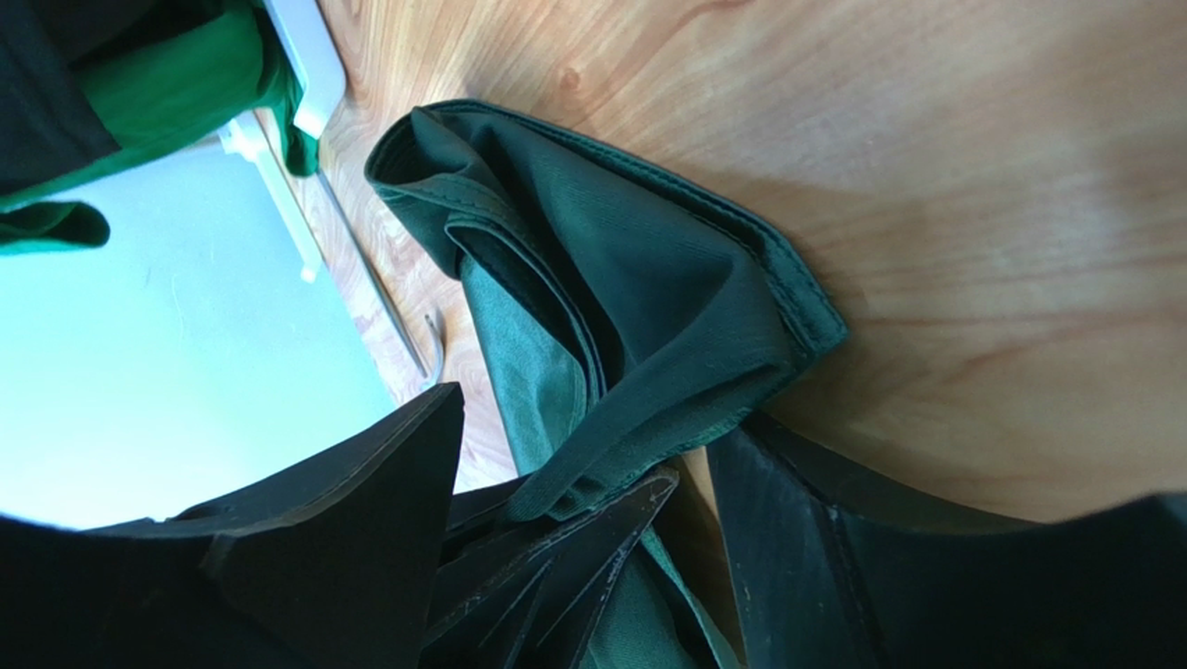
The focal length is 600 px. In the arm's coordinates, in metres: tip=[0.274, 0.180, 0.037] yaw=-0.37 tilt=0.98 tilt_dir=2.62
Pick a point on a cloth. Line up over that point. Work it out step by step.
Cloth: pixel (656, 317)
Going straight down, the gripper lands at: (628, 378)
Offset right in the image ≈ 0.009 m
Offset up in the image ≈ 0.027 m
Image right, in the arm's axes = (cos(yaw), sin(yaw)) = (cos(-0.37), sin(-0.37)) = (0.932, -0.362)
Image up, in the arm's axes = (-sin(yaw), cos(yaw)) = (0.362, 0.932)
Move = offset right × image right + offset up × image up = 0.009 × (0.932, -0.362) + 0.027 × (0.362, 0.932) = (0.018, 0.022) m
New position = tip + move = (0.274, 0.180) + (0.018, 0.022) = (0.292, 0.202) m
Length of the move = √(0.018² + 0.022²) = 0.028 m
Lined up before moving (within 0.02 m)? 0.028 ≥ 0.02, so no
